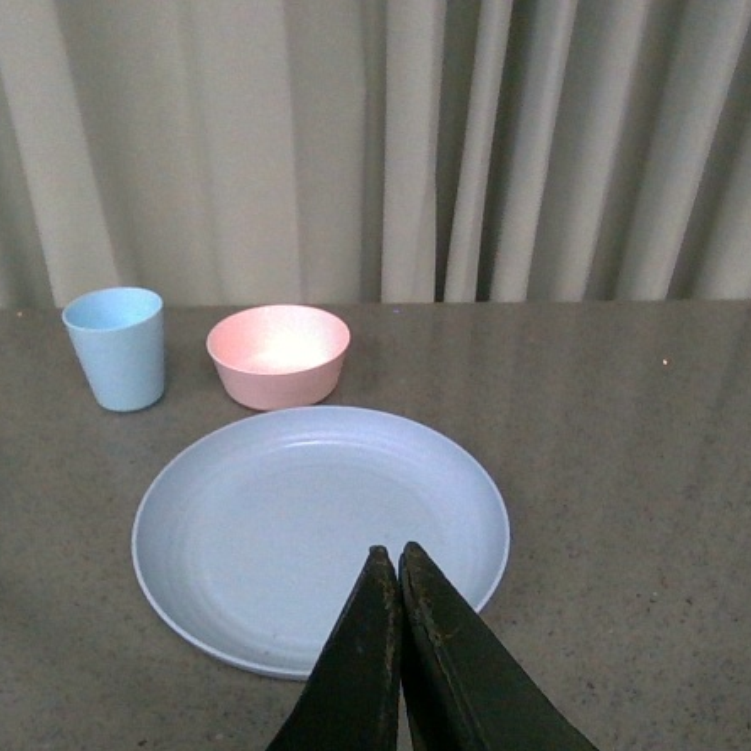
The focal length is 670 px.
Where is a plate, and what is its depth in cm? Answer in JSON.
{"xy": [259, 525], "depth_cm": 42.7}
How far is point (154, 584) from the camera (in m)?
0.366
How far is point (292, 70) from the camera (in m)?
0.583
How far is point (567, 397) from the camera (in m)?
0.566
